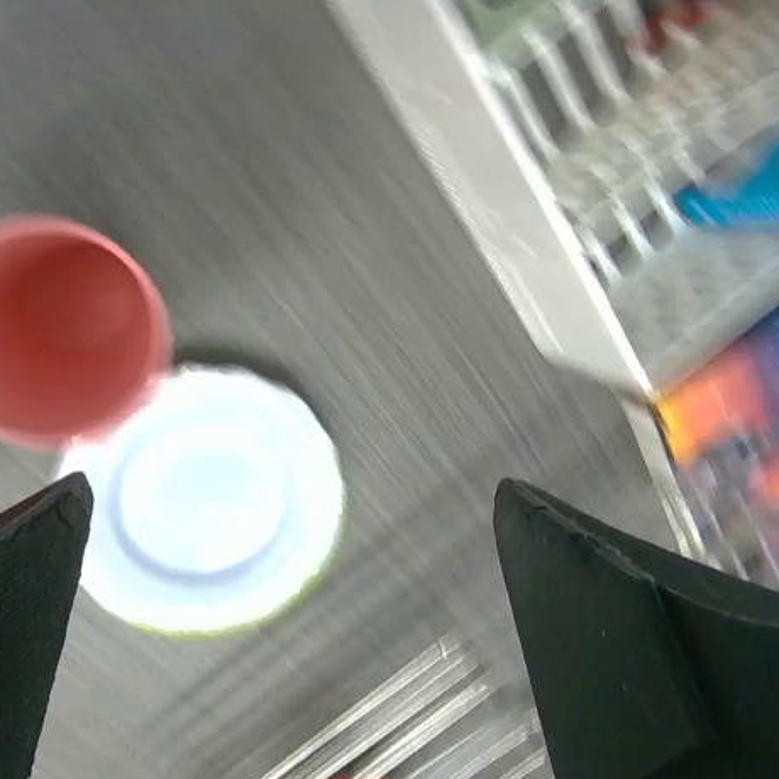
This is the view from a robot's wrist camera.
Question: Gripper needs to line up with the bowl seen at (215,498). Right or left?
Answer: Left.

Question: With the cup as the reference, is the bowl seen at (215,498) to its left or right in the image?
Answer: Right.

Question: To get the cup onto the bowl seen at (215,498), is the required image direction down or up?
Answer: Down.

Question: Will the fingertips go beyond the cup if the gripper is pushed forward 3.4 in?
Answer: No.

